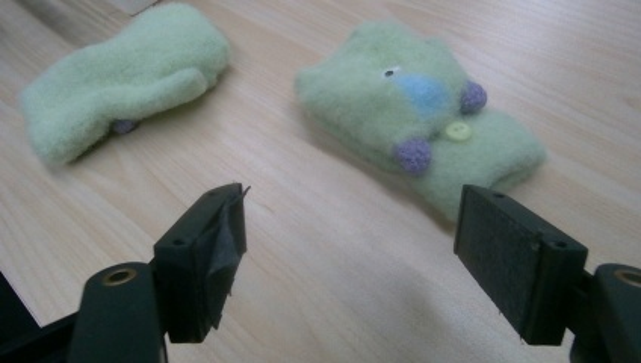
Prompt: Which side of centre, right or left, is the only one the green plush cloth near (132, 76) is present in?
Response: left

Prompt: Which side of the image, right or left, is nearer to the green plush cloth near (132, 76)?
Response: left

